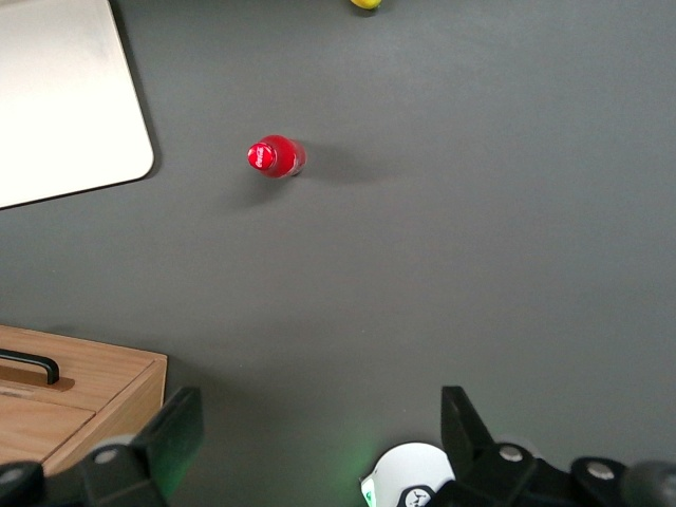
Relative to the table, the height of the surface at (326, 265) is 0 inches.
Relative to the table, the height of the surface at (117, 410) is 5 inches.
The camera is 25 inches above the table.
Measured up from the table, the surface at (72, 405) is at 6 inches.
